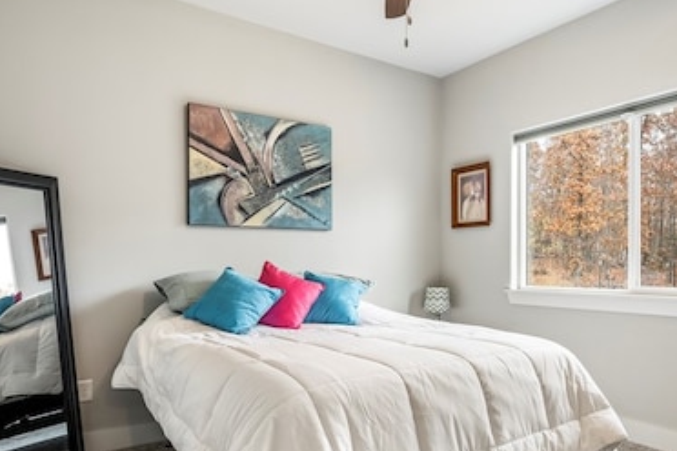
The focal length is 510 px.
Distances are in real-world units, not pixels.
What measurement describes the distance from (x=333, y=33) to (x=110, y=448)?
2.85 meters

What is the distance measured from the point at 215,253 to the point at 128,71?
1.11 m

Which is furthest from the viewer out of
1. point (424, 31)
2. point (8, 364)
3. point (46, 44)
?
point (424, 31)

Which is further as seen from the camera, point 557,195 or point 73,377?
point 557,195

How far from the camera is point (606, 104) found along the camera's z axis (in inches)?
114

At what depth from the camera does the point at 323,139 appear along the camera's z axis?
3.62 metres

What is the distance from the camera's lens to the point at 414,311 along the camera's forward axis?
3.95 meters

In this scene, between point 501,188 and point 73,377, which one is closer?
point 73,377

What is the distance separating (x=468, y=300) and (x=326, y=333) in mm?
1769

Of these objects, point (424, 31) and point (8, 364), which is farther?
point (424, 31)

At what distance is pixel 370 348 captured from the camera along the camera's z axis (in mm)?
1920

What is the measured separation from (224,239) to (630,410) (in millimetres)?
2635

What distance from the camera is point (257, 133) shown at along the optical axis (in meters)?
3.39

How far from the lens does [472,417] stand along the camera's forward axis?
5.25 feet

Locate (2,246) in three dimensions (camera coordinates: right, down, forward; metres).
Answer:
(-1.48, 0.11, 2.51)

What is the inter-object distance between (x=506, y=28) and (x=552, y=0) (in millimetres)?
401

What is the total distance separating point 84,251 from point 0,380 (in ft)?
2.44

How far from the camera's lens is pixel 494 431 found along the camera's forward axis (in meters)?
1.63

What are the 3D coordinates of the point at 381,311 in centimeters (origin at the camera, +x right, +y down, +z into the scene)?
(27, 52, 298)

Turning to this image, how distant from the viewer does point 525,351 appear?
72.5 inches

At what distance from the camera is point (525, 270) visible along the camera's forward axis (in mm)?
3512

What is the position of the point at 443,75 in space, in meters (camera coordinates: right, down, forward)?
(0.88, -1.21, 4.17)

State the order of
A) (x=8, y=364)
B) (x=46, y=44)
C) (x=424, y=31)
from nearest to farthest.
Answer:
(x=8, y=364) < (x=46, y=44) < (x=424, y=31)
